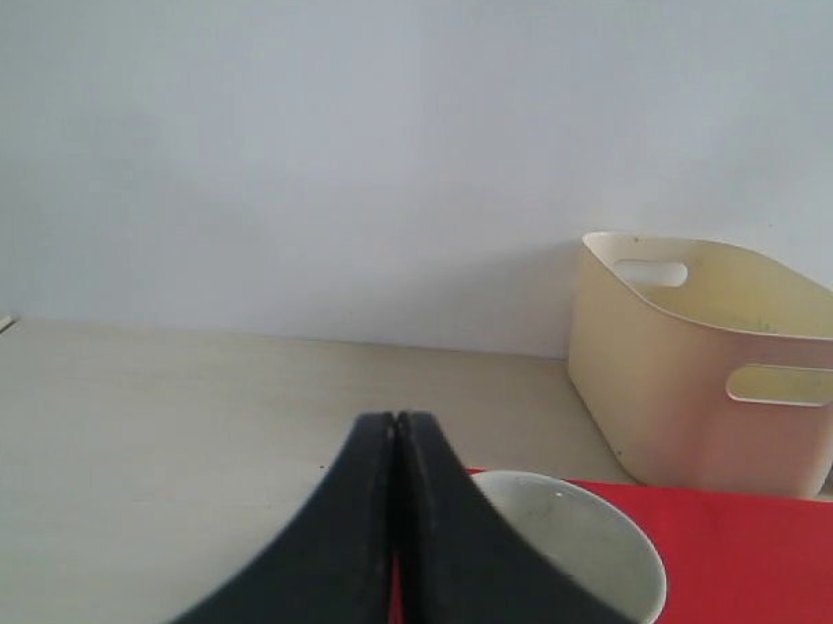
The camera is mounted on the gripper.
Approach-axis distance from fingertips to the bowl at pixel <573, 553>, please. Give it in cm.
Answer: Only counting the approach direction, the bowl at pixel <573, 553> is forward of the fingertip plane by 19.7 centimeters.
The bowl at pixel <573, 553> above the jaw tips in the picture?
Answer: No.
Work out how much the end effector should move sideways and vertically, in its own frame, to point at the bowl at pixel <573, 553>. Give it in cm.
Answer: To line the gripper up with the bowl at pixel <573, 553> in its own frame, it should move 9.8 centimeters right and 19.9 centimeters down.
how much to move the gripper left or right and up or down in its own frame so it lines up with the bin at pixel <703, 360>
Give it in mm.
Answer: The alignment correction needed for the bin at pixel <703, 360> in gripper coordinates is 211 millimeters right and 142 millimeters down.
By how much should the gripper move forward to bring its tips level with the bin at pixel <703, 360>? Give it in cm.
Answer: Only counting the approach direction, the bin at pixel <703, 360> is forward of the fingertip plane by 31.6 centimeters.
